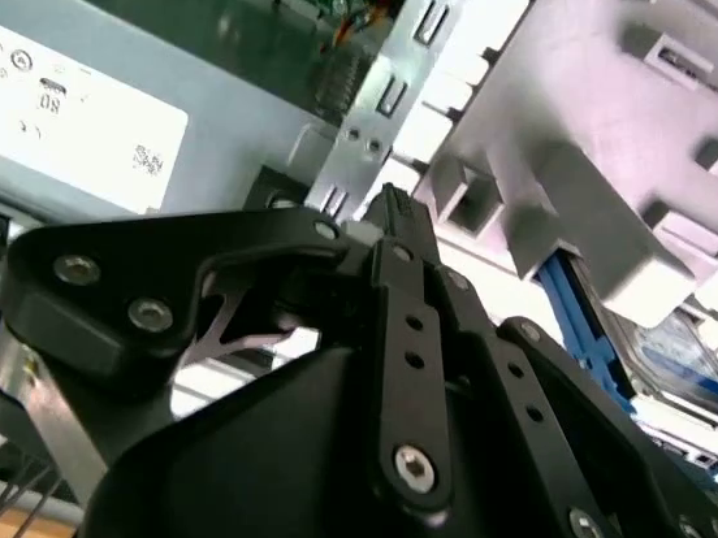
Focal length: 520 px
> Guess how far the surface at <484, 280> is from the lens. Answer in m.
around 0.380 m
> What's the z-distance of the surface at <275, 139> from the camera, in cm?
around 16.5 cm
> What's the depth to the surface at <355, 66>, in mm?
around 222 mm
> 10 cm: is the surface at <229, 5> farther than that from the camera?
yep
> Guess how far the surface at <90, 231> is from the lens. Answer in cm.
around 8.3 cm
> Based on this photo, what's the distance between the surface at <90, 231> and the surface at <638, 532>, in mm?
around 99 mm
